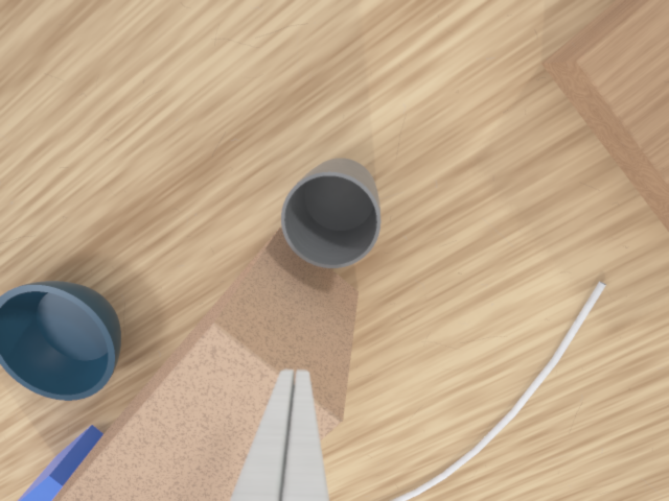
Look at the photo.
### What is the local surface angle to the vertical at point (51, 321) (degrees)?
90 degrees.

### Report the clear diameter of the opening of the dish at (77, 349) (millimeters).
74 millimetres.

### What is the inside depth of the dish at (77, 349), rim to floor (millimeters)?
26 millimetres.

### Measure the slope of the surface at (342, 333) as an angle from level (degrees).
90 degrees.

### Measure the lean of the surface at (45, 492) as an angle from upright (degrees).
90 degrees.

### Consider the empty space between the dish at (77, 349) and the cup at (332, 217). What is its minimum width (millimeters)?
137 millimetres.

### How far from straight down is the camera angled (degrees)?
21 degrees.

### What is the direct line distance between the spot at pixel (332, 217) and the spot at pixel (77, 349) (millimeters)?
203 millimetres.

